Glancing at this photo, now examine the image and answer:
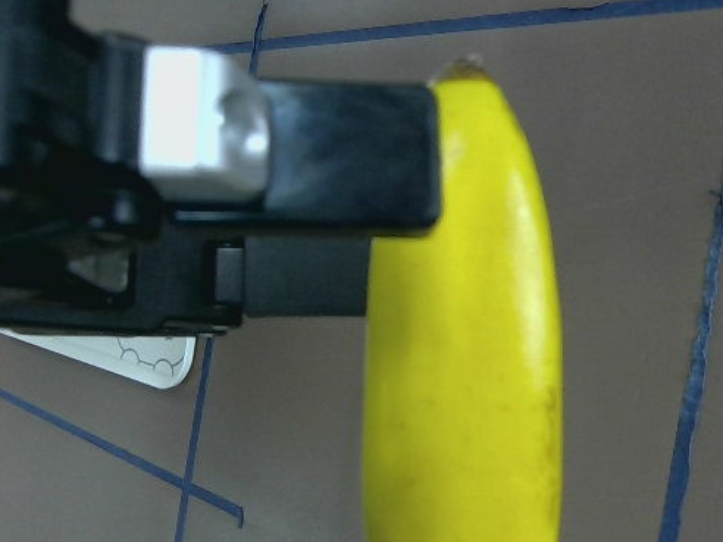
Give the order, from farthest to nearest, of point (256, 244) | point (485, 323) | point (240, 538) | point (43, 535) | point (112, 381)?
point (43, 535)
point (112, 381)
point (240, 538)
point (256, 244)
point (485, 323)

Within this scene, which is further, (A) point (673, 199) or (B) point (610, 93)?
(B) point (610, 93)

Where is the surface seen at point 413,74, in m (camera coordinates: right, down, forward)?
(0.039, -0.145, 0.502)

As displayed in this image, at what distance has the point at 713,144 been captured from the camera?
36.9 centimetres

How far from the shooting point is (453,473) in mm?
117

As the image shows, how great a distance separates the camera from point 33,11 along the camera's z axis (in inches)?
3.14

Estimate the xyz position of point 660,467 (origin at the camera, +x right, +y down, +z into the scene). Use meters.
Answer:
(0.166, 0.110, 0.369)

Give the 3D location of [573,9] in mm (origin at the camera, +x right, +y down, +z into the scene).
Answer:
(135, -166, 427)

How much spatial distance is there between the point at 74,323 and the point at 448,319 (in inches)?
4.20

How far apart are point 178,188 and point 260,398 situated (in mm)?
494

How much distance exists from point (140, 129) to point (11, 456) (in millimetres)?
847

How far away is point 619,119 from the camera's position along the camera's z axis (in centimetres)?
40.2

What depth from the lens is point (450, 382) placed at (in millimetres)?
119

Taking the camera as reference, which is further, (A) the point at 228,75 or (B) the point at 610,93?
(B) the point at 610,93

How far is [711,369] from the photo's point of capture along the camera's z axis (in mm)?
358

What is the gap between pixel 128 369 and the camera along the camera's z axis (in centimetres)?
67.8

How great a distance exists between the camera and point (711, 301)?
1.186ft

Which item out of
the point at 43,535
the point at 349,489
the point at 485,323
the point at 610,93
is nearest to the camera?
the point at 485,323

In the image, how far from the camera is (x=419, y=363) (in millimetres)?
121

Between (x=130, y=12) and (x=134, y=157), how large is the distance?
0.738 metres

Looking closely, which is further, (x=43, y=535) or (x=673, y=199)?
(x=43, y=535)

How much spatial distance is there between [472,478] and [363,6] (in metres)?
0.487
